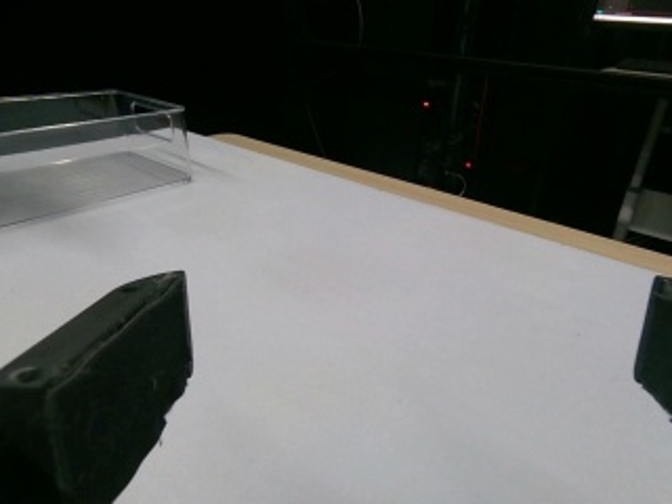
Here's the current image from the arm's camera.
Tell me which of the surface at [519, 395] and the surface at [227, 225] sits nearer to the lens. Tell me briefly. That would be the surface at [519, 395].
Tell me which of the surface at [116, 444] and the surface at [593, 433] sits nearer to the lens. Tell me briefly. That would be the surface at [116, 444].
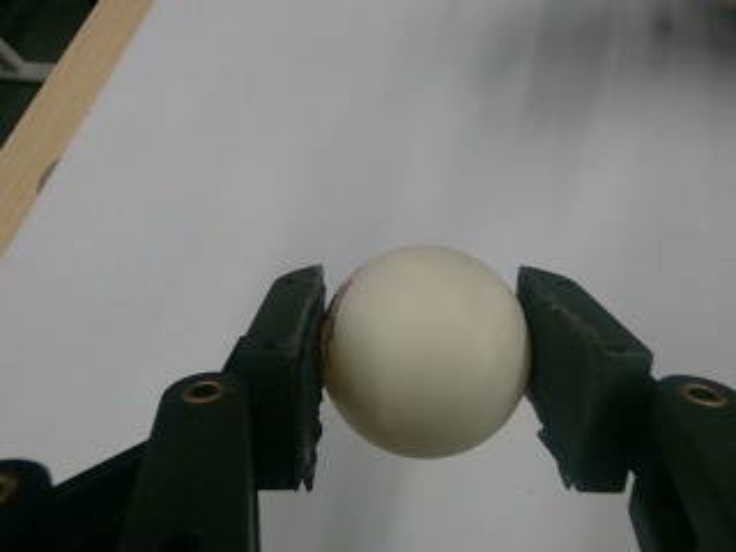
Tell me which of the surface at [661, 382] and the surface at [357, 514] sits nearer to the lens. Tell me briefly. That would be the surface at [661, 382].
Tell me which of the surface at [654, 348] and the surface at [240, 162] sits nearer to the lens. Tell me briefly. That would be the surface at [654, 348].
